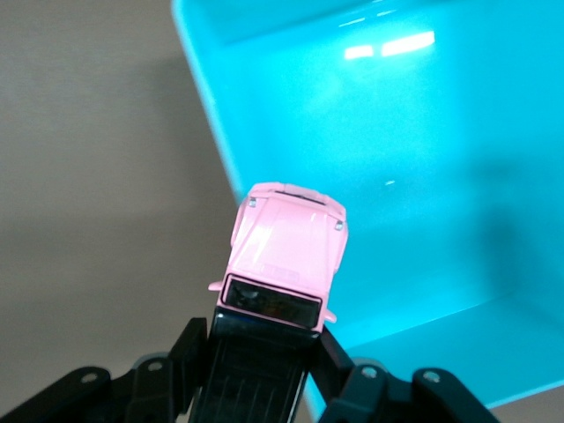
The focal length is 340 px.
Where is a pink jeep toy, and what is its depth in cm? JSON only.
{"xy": [291, 233], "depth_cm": 14.7}
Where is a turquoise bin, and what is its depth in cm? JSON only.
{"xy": [416, 110], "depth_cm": 30.4}
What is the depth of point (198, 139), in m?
0.293
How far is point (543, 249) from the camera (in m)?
0.312
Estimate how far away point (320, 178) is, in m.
0.310
